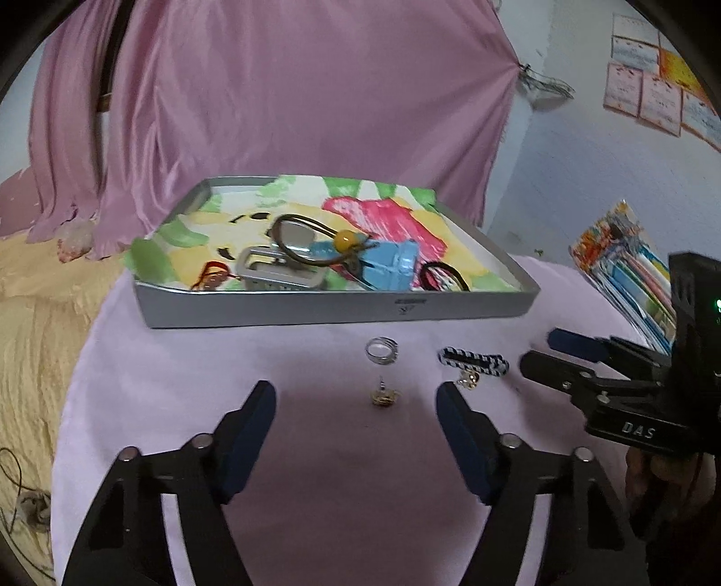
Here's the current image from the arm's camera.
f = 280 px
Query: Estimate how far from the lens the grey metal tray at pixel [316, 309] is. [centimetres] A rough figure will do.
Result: 17 centimetres
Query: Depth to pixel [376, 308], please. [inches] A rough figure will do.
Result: 7 inches
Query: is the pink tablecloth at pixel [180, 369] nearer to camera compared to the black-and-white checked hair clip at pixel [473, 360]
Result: yes
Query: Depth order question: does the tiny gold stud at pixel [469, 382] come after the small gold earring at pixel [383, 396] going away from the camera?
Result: yes
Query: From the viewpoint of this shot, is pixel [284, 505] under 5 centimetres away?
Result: no
